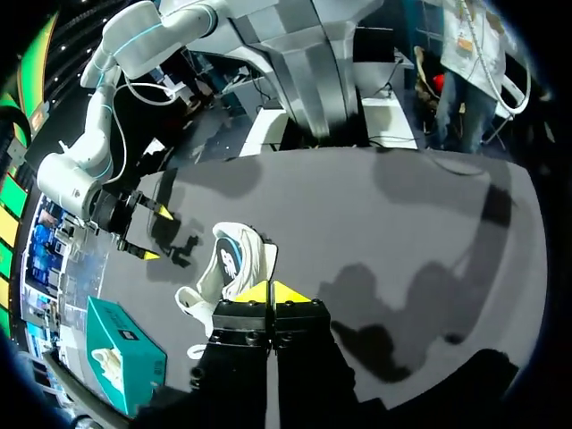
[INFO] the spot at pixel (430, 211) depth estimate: 283 millimetres
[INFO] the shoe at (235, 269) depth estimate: 293 millimetres
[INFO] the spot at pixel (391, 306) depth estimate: 245 millimetres
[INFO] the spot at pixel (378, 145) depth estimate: 649 millimetres
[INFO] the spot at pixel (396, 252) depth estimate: 282 millimetres
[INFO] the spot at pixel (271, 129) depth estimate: 934 millimetres
